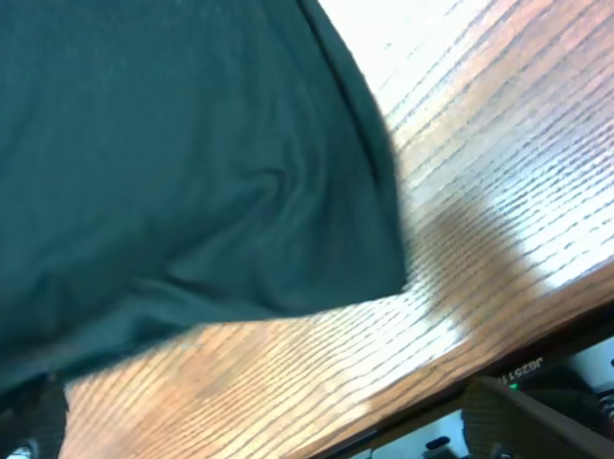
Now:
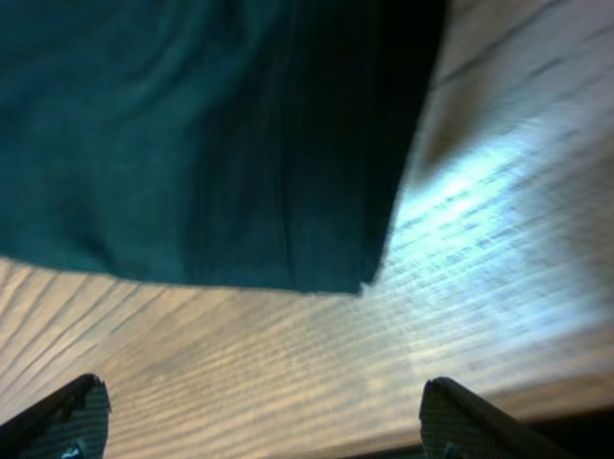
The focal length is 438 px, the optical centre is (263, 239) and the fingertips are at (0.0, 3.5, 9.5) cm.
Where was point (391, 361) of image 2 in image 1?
[336, 367]
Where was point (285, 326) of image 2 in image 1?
[276, 351]
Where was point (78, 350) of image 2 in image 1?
[158, 385]
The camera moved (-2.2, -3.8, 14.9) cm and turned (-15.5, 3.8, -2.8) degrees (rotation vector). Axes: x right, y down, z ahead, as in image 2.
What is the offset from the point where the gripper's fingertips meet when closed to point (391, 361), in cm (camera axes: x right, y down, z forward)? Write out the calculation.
Same point in image 1: (336, 367)
Lens distortion: small
Corrected for the turn = (336, 367) rotated by (15.5, -3.8, 2.8) degrees = (301, 247)
Disparity in y = 247 - 361 = -114 px
Pixels from centre = 247 - 239 = 8 px
Depth = (focal length · move down - pixels from centre · move ahead) / disparity = (438 · (-3.8) - 8 · 14.9) / (-114) = (-1664.4 - 119.2) / (-114) = -1783.6 / (-114) = 15.6 cm
Right of the camera = (x - centre x) · depth / focal length = (391 - 263) · 15.6 / 438 = 4.6 cm
Down from the camera = (y - centre y) · depth / focal length = (361 - 239) · 15.6 / 438 = 4.3 cm
From the fingertips = (right, down, depth) - fingertips = (4.6, 4.3, 15.6) - (0.0, 3.5, 9.5) = (4.6, 0.8, 6.1) cm
If I closed now, would that point be between the fingertips? no
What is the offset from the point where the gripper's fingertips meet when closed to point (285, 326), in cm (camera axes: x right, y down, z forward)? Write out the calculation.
Same point in image 1: (276, 351)
Lens distortion: small
Corrected for the turn = (276, 351) rotated by (15.5, -3.8, 2.8) degrees = (244, 230)
Disparity in y = 230 - 326 = -96 px
Pixels from centre = 230 - 239 = -9 px
Depth = (focal length · move down - pixels from centre · move ahead) / disparity = (438 · (-3.8) - (-9) · 14.9) / (-96) = (-1664.4 - (-134.1)) / (-96) = -1530.3 / (-96) = 15.9 cm
Right of the camera = (x - centre x) · depth / focal length = (285 - 263) · 15.9 / 438 = 0.8 cm
Down from the camera = (y - centre y) · depth / focal length = (326 - 239) · 15.9 / 438 = 3.2 cm
From the fingertips = (right, down, depth) - fingertips = (0.8, 3.2, 15.9) - (0.0, 3.5, 9.5) = (0.8, -0.3, 6.4) cm
If I closed now, would that point be between the fingertips? no
